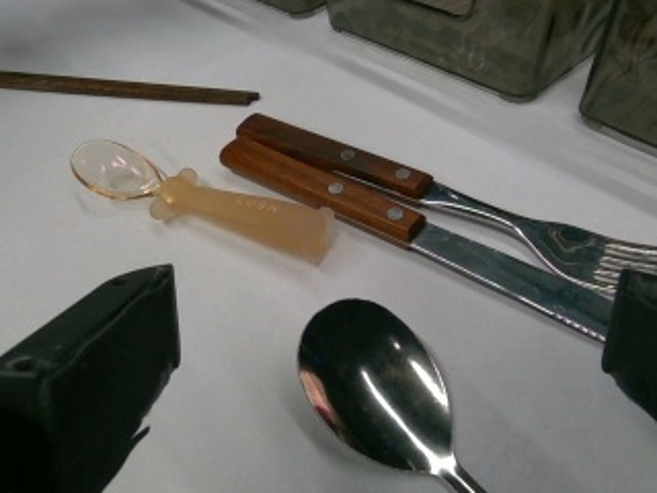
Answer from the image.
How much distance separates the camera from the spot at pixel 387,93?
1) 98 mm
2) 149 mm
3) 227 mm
3
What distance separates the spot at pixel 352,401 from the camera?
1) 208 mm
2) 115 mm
2
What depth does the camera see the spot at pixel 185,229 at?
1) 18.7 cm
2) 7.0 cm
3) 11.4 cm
1
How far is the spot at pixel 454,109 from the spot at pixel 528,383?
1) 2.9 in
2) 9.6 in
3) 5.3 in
3
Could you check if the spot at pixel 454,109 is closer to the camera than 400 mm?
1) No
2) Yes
2
